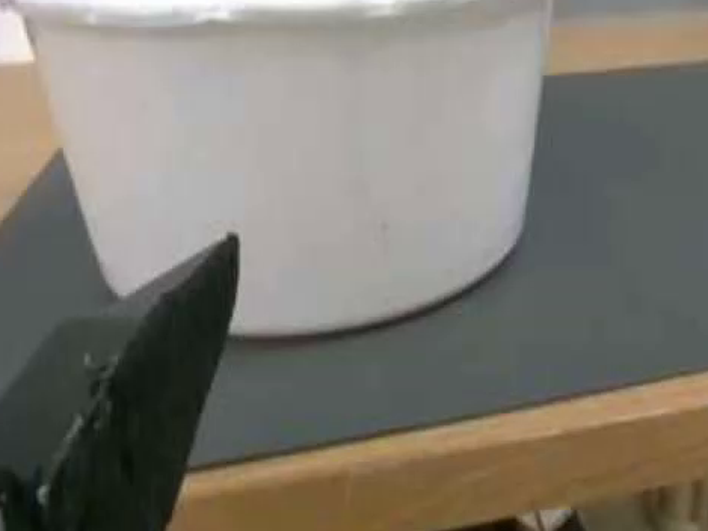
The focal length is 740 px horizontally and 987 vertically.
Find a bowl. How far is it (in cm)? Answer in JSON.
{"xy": [304, 116], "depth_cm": 24.9}
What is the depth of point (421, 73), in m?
0.26
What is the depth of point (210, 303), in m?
0.12
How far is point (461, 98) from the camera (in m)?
0.27
